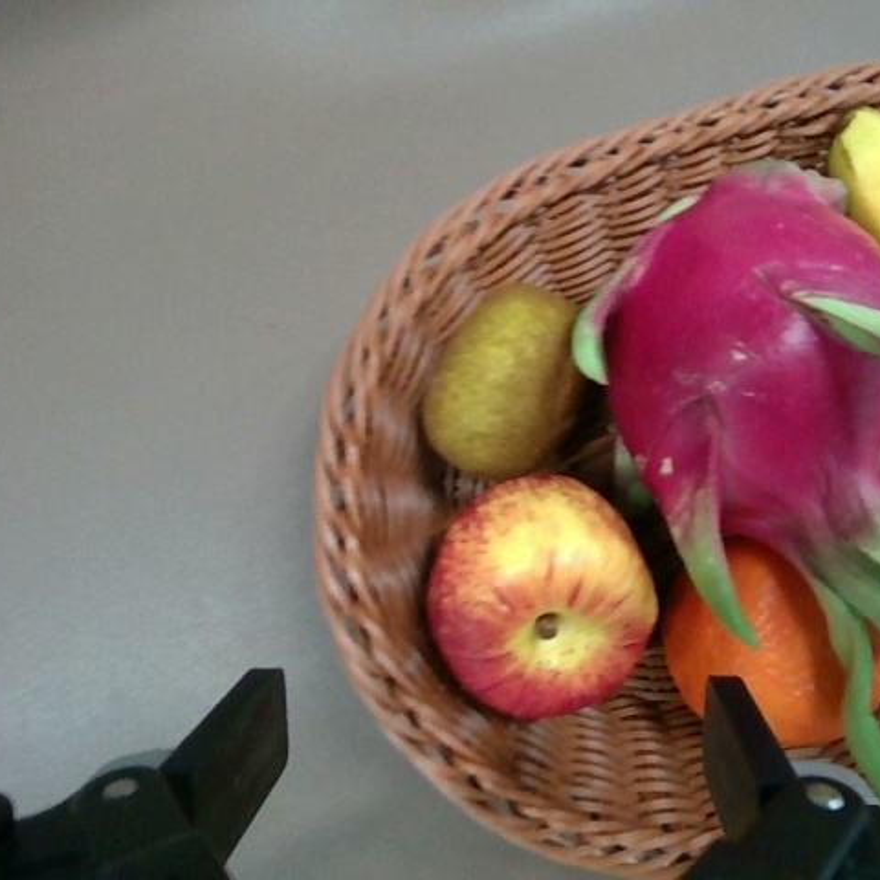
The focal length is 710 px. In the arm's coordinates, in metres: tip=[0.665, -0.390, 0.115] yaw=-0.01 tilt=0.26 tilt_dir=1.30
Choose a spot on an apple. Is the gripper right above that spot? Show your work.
Apple: at (541, 600)
Where the gripper would land: (496, 685)
Error right in the image ≈ 0.014 m
Error up in the image ≈ 0.025 m
Image right, in the arm's axes = (cos(yaw), sin(yaw)) = (cos(-0.01), sin(-0.01)) = (1.000, -0.010)
Image up, in the arm's axes = (-sin(yaw), cos(yaw)) = (0.010, 1.000)
Move = error right × image right + error up × image up = 0.014 × (1.000, -0.010) + 0.025 × (0.010, 1.000) = (0.014, 0.025) m
Goal = tip + move = (0.665, -0.390) + (0.014, 0.025) = (0.679, -0.365) m
Distance to move = √(0.014² + 0.025²) = 0.029 m
Lined up (within 0.02 m)? 0.029 ≥ 0.02, so no
